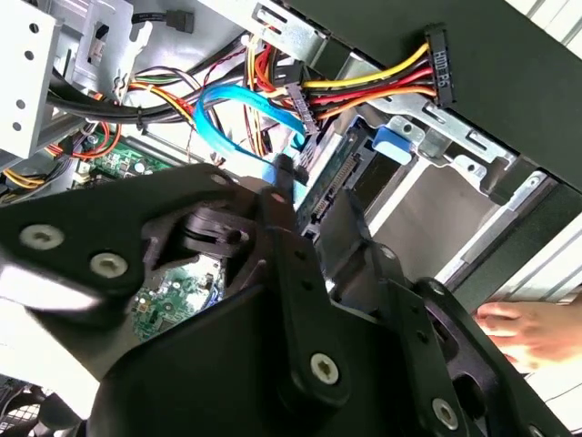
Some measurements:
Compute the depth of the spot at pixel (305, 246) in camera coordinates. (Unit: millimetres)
97 millimetres

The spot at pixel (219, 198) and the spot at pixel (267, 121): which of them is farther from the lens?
the spot at pixel (267, 121)

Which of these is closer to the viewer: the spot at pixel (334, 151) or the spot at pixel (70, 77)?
the spot at pixel (334, 151)

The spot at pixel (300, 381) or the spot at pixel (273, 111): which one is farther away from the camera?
the spot at pixel (273, 111)

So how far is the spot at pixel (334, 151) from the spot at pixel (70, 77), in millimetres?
191 millimetres

